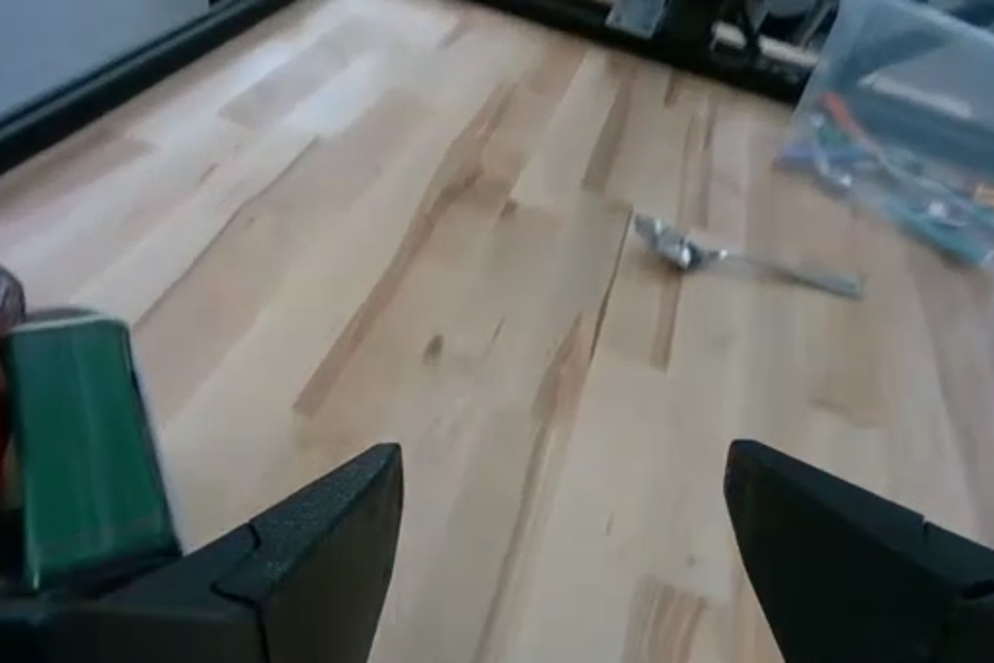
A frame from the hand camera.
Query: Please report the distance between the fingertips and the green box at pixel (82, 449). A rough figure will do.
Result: 12 cm.
